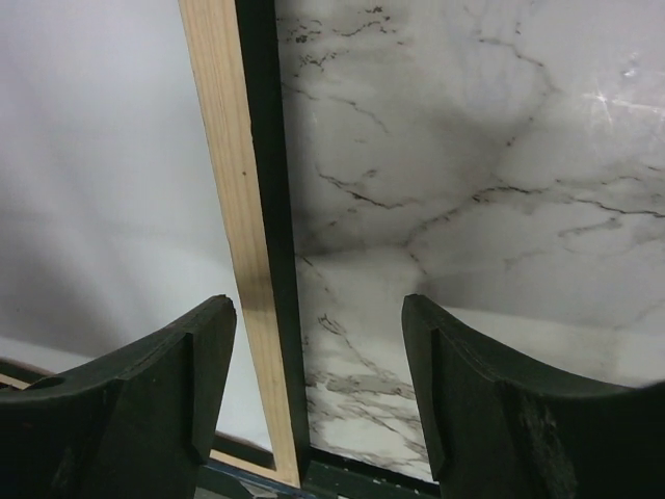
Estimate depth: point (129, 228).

0.182 metres

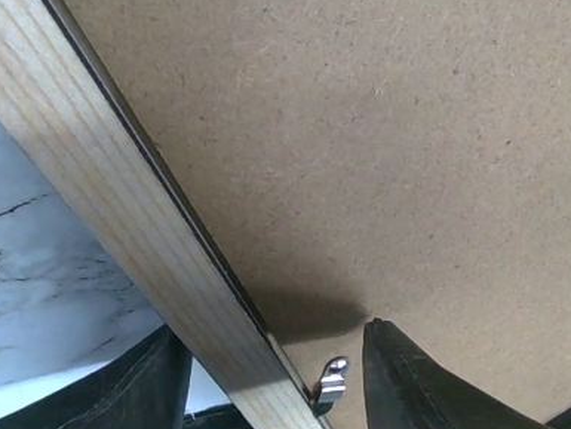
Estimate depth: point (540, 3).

0.125 metres

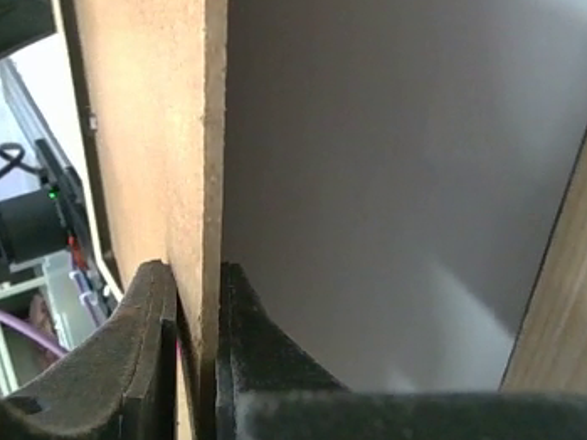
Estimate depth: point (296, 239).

0.225 metres

